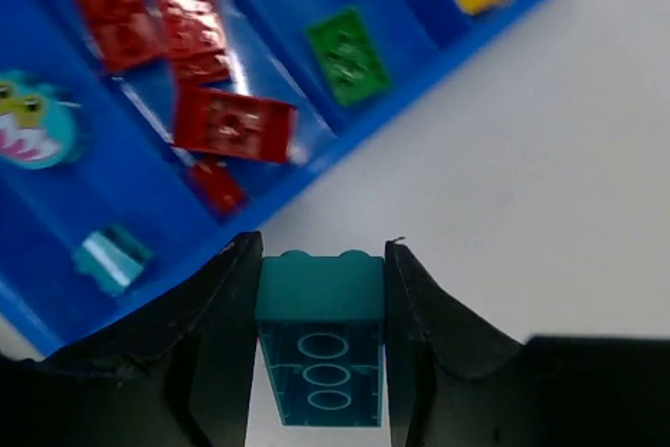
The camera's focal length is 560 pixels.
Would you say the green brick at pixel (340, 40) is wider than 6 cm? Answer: No.
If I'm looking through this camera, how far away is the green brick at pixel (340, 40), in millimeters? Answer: About 313 mm.
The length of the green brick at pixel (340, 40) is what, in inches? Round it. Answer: About 2 in.
